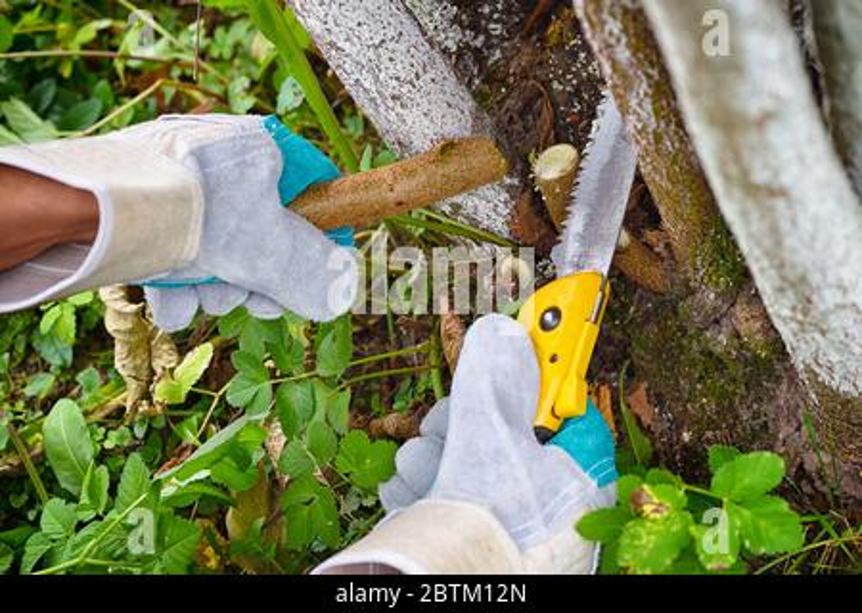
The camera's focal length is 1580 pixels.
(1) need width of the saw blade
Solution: 1 inch
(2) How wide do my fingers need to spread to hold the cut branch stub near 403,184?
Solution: 1 inch
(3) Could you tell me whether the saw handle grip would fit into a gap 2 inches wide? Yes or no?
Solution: yes
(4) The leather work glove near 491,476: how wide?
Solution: 5 inches
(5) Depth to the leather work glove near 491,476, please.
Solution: 31 inches
